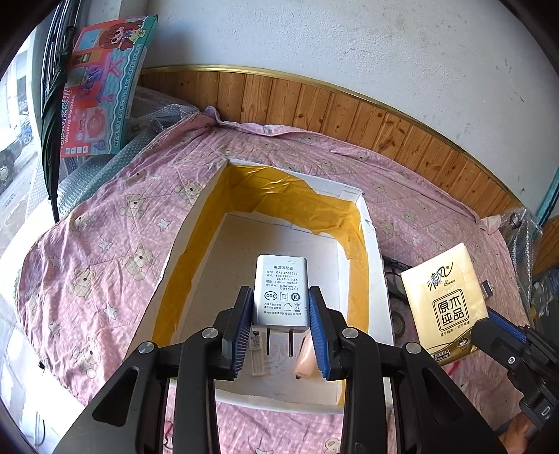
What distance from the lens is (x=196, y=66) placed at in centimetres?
51.6

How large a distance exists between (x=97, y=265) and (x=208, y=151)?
385mm

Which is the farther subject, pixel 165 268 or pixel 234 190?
pixel 234 190

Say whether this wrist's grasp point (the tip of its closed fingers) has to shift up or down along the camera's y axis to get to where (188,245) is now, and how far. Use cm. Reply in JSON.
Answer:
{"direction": "up", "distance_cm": 2.4}

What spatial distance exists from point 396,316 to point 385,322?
6.56 inches

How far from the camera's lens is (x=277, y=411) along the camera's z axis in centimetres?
11.2

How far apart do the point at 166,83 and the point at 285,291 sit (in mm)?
859

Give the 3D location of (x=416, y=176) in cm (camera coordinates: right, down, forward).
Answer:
(48.6, -21.5, 62.8)

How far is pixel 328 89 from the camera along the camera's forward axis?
522mm

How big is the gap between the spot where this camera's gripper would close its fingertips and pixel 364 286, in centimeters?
15.8

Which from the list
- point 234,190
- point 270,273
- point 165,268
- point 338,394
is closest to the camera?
point 270,273

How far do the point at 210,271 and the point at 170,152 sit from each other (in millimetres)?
391

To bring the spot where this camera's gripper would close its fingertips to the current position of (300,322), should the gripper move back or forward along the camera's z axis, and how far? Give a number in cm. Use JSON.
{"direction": "back", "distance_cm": 2.9}

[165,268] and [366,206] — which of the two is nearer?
[165,268]

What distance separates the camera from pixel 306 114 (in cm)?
59.4

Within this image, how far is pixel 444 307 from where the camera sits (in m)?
0.102

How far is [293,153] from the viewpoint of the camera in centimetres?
58.6

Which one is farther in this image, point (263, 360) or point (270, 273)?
point (263, 360)

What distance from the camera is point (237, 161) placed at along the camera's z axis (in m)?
0.312

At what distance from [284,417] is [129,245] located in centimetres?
35.5

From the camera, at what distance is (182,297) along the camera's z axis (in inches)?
9.38

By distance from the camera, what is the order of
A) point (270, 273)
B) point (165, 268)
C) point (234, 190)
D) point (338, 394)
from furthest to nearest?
1. point (234, 190)
2. point (338, 394)
3. point (165, 268)
4. point (270, 273)

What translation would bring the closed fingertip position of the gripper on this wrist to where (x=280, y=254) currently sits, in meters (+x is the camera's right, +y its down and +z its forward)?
(0.003, -0.006, 0.228)

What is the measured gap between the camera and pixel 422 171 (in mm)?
617

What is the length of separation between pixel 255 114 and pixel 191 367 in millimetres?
728

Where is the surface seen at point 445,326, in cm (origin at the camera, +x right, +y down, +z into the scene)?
(10.7, 5.8, 9.8)

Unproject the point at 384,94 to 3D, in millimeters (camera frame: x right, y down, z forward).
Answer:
(319, -431, 488)
